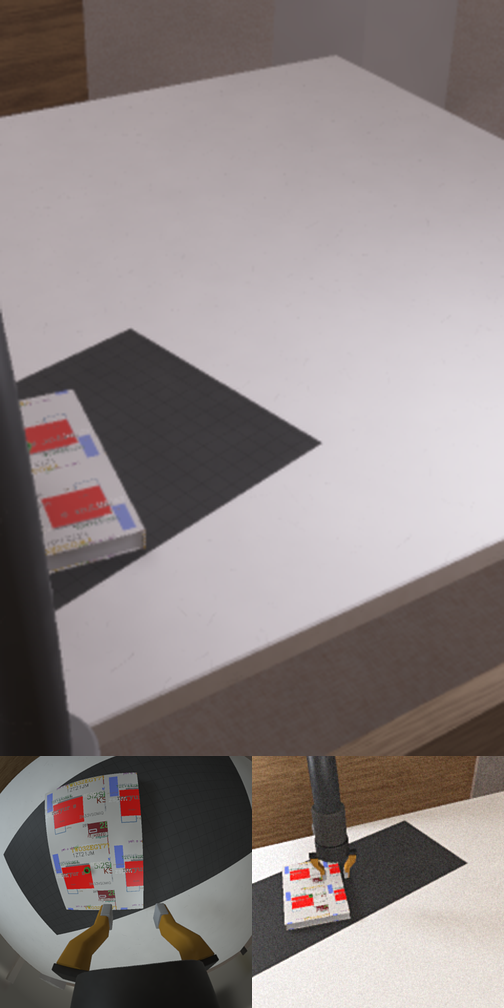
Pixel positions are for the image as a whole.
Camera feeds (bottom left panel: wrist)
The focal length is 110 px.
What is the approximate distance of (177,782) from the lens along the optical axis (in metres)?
0.126

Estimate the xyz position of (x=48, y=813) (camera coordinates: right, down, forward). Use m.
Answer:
(-0.129, -0.112, 0.131)

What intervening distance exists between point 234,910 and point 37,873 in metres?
0.576

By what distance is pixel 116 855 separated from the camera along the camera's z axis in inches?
6.40

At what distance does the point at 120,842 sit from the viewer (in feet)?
0.508

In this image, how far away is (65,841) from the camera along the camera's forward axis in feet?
0.500

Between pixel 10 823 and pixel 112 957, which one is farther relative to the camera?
pixel 112 957

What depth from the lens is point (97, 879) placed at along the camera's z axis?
17.9 cm

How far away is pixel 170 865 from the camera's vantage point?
7.47 inches

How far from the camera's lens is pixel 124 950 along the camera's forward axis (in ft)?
0.972

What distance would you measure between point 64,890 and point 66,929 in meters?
0.151

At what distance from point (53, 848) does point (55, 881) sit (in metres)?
0.077

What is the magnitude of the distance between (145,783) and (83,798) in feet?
0.339

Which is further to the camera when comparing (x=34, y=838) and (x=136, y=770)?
(x=34, y=838)

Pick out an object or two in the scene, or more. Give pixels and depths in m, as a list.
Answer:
- nut (86, 871): 0.171 m
- book (97, 842): 0.154 m

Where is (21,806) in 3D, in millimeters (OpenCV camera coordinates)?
(-233, -168, 131)

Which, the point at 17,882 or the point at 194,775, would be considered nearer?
the point at 194,775

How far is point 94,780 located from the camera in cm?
11.4
